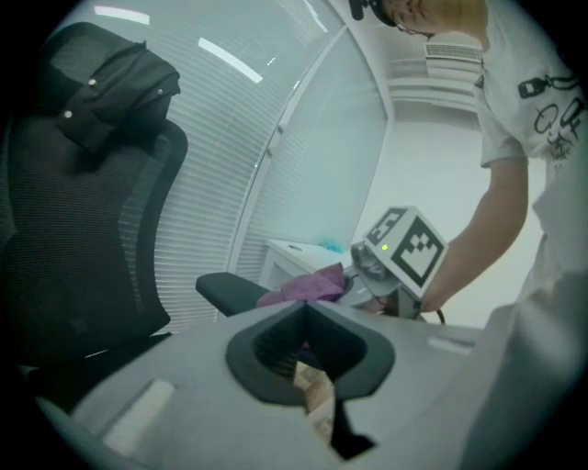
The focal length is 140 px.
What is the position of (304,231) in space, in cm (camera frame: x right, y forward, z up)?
(2.9, 78.7, 0.5)

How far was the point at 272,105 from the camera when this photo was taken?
16.59 inches

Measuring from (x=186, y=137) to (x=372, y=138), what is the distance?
4.458 ft

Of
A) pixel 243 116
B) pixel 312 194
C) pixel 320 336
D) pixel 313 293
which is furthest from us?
pixel 312 194

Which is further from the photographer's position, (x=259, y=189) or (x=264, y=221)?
(x=264, y=221)

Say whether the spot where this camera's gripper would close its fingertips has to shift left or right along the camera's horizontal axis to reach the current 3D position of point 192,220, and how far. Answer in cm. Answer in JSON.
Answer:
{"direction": "left", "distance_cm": 35.8}

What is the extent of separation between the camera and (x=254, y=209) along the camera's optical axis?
0.54 m

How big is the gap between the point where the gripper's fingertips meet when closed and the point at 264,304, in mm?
83

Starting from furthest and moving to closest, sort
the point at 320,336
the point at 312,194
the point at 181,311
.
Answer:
the point at 312,194, the point at 181,311, the point at 320,336

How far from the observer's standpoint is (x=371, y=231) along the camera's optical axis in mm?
170

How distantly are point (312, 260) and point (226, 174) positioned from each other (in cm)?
43.5

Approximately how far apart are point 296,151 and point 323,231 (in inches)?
20.89

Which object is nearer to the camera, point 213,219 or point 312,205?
point 213,219

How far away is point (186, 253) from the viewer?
39.8 centimetres

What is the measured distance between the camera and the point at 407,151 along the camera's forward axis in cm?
115.1

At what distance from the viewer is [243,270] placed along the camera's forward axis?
58.2 cm

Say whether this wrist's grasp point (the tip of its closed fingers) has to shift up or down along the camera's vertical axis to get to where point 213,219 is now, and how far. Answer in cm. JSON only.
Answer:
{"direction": "up", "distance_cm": 9.8}

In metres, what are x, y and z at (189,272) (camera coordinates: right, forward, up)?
(-0.401, 0.420, -0.145)

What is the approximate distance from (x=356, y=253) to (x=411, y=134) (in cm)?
197.3

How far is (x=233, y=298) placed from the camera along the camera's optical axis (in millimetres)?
184

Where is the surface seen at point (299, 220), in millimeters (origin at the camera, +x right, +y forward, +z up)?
(-2, 730, 63)

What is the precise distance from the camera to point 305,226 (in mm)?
780

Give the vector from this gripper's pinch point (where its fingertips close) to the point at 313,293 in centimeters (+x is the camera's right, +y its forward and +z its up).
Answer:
(0.8, 3.9, -1.6)

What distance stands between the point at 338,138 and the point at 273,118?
1.510 feet

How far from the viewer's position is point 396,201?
1.14 metres

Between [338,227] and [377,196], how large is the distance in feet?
1.90
